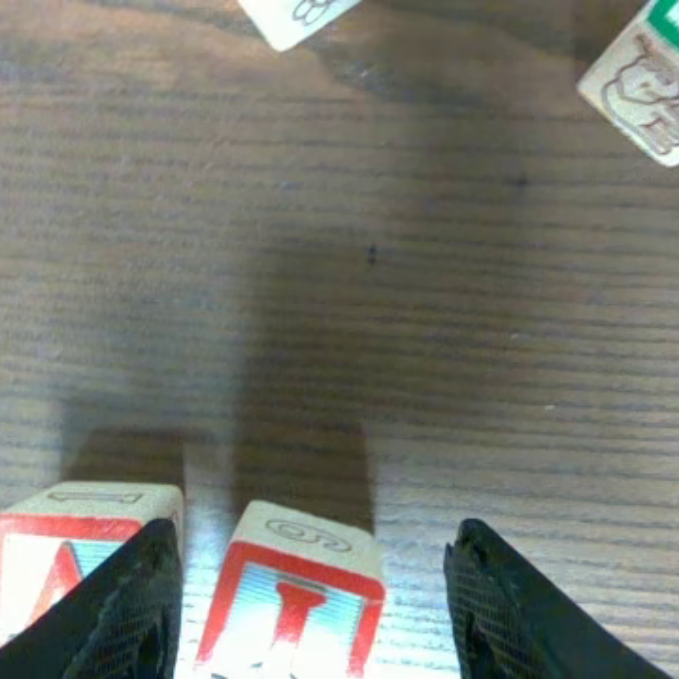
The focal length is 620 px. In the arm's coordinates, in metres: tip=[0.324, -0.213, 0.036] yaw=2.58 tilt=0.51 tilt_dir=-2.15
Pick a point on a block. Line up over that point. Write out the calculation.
Block: at (297, 602)
Going straight down, the gripper lands at: (302, 514)
Gap right in the picture ≈ -0.001 m
Gap up in the picture ≈ -0.013 m
Picture right, in the arm's axes = (cos(yaw), sin(yaw)) = (cos(2.58), sin(2.58)) = (-0.846, 0.533)
Picture up, in the arm's axes = (-sin(yaw), cos(yaw)) = (-0.533, -0.846)
Move = gap right × picture right + gap up × picture up = -0.001 × (-0.846, 0.533) + (-0.013) × (-0.533, -0.846) = (0.008, 0.010) m
New position = tip + move = (0.324, -0.213) + (0.008, 0.010) = (0.332, -0.203) m
Distance to move = √(0.008² + 0.010²) = 0.013 m
Lined up to begin with (within 0.02 m)? 0.013 < 0.02, so yes
